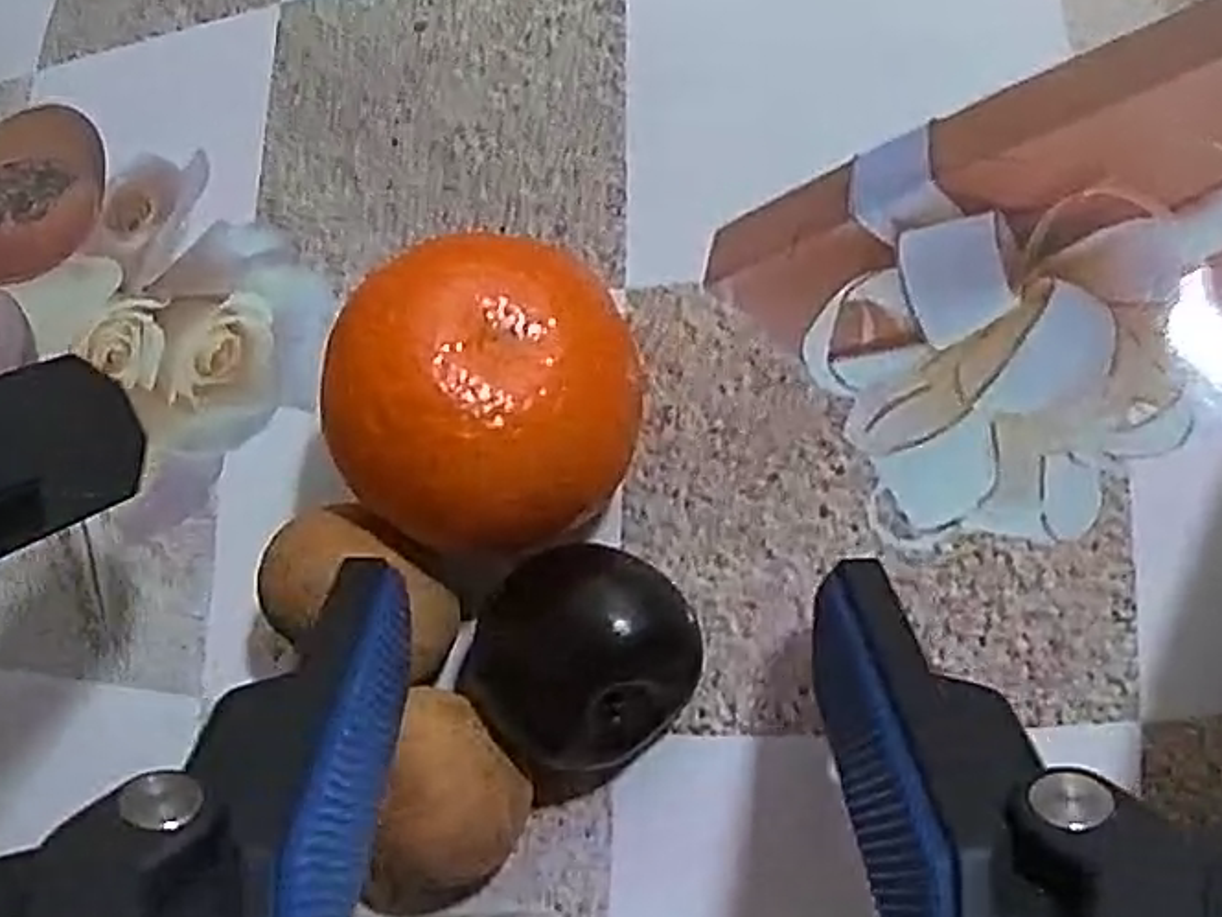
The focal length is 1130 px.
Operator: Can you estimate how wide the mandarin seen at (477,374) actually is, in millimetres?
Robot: 39
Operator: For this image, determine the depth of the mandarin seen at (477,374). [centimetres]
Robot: 12.8
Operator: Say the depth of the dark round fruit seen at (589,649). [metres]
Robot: 0.124
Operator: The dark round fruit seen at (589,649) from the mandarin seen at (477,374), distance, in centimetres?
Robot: 3.4
